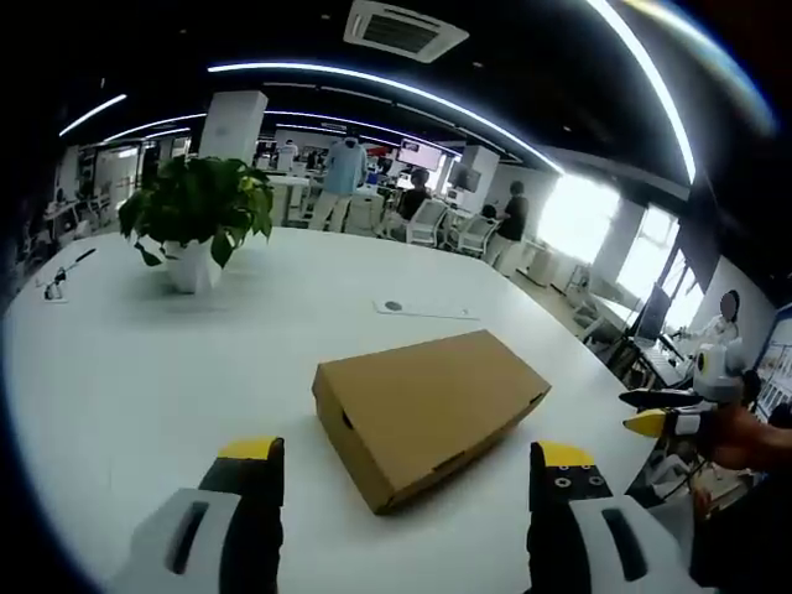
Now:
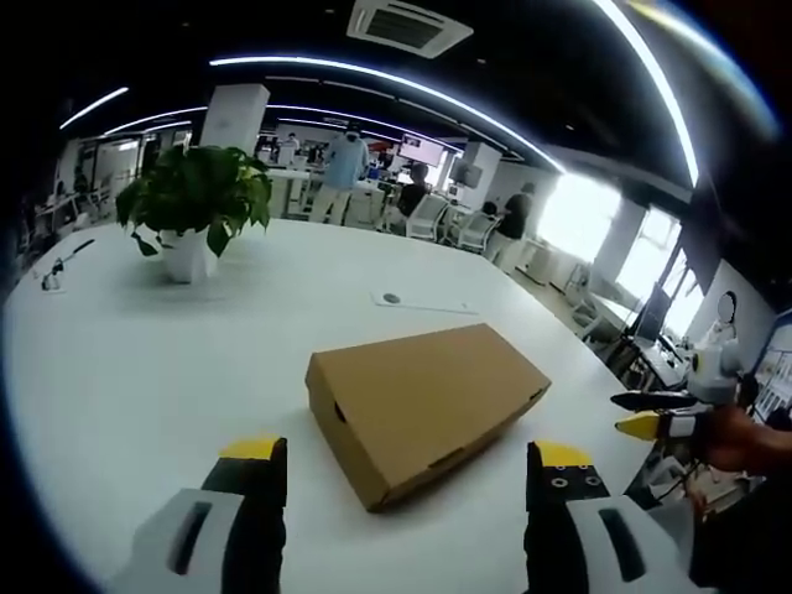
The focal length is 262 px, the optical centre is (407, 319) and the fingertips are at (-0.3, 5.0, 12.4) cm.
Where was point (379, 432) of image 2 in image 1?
[385, 438]
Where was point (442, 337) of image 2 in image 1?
[444, 344]
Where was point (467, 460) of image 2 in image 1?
[469, 464]
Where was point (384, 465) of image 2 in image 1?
[389, 470]
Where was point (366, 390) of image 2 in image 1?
[372, 398]
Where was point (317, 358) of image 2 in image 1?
[323, 368]
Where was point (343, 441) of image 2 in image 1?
[350, 446]
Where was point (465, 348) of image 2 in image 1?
[467, 354]
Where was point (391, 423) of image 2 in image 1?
[396, 429]
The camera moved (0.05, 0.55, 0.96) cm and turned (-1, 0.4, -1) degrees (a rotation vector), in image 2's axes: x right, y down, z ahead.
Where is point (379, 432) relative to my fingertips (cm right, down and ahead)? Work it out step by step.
In image 1: (385, 438)
Lens distortion: small
With the camera's turn undone = (385, 438) rotated by (1, -0.4, 1) degrees = (381, 432)
Parallax in x = 381 − 379 = 2 px, too small to triangulate
Depth ≈ 20.7 cm
Right of the camera ≈ -2.4 cm
Down from the camera ≈ 9.6 cm
From the fingertips = (right, down, depth) − fingertips = (-2.4, 9.6, 20.7) − (-0.3, 5.0, 12.4) = (-2.1, 4.6, 8.3) cm
If I closed now, would that point be between the fingertips? no
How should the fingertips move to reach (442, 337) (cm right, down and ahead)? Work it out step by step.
In image 1: (444, 344)
Lens distortion: small
With the camera's turn undone = (444, 344) rotated by (1, -0.4, 1) degrees = (442, 340)
Parallax in y = 340 − 337 = 3 px, too small to triangulate
Depth ≈ 35.6 cm
Right of the camera = (x − centre x) × depth ÷ focal length = (442 − 407) × 35.6 ÷ 262 = 4.8 cm
Down from the camera = (y − centre y) × depth ÷ focal length = (337 − 319) × 35.6 ÷ 262 = 2.4 cm
From the fingertips = (right, down, depth) − fingertips = (4.8, 2.4, 35.6) − (-0.3, 5.0, 12.4) = (5.1, -2.6, 23.2) cm
If I closed now, would that point be between the fingertips? no
